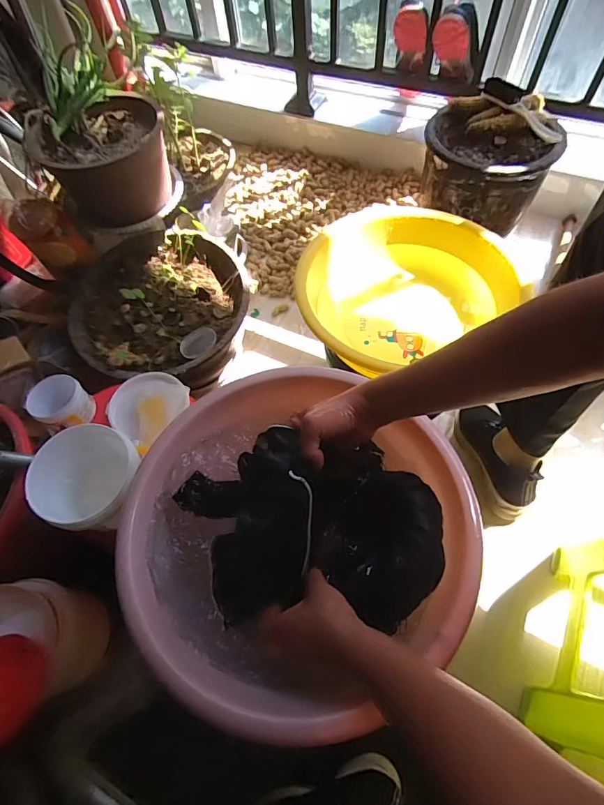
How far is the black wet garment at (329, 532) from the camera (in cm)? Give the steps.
Edges: (172, 498), (438, 498)
Actual size ≈ 28.0 cm
Apparent size = 438 − 172 = 266 px
Focal length ≈ 410 px
Distance = focal length × actual size / apparent size = 410 × 28.0 / 266 = 43.2 cm
